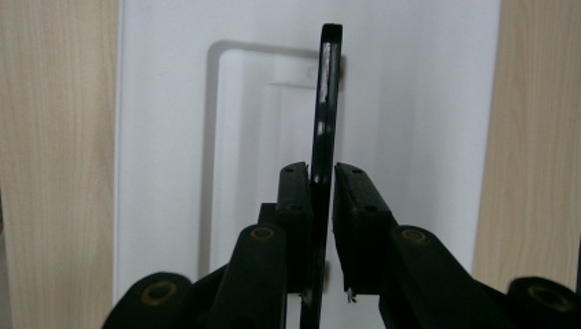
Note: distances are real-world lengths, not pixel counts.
If I drew a straight line from point (104, 32) to point (19, 281), how long would it be? Reply in plain English.
As the crow flies, point (104, 32) to point (19, 281) is 21.5 centimetres.
From the camera, how far is point (93, 165)? Reply in plain English.
From where the picture was taken, point (93, 165) is about 24.6 centimetres away.
How far does point (108, 41) lie from the point of view of this shot? Reply in plain English.
Point (108, 41) is at a depth of 24.1 centimetres.
